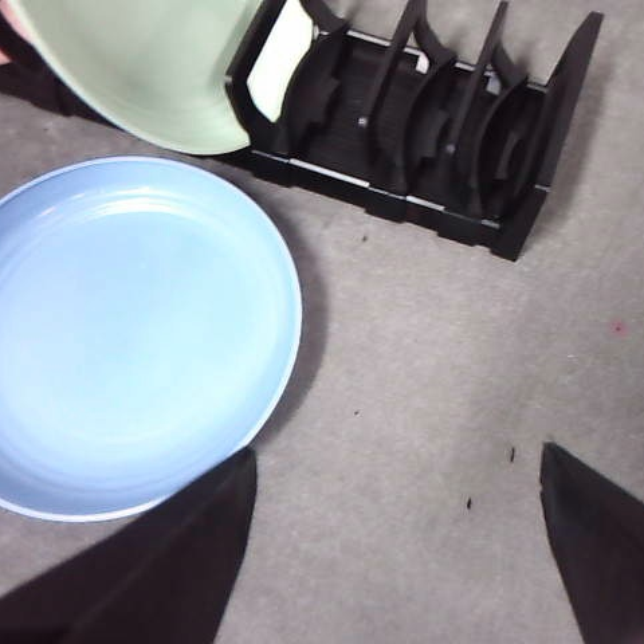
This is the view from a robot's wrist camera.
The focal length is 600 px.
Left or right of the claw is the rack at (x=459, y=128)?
Measured against the claw, the rack at (x=459, y=128) lies right.
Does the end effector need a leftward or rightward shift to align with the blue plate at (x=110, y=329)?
Measured against the claw, the blue plate at (x=110, y=329) lies left.
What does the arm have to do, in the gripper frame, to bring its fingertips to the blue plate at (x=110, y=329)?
In the gripper's frame, the offset from the fingertips to the blue plate at (x=110, y=329) is 6.3 inches to the left, 2.2 inches down and 8.3 inches forward.
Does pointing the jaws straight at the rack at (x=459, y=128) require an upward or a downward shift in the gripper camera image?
Per the wrist feed, pointing the jaws at the rack at (x=459, y=128) needs a move up.
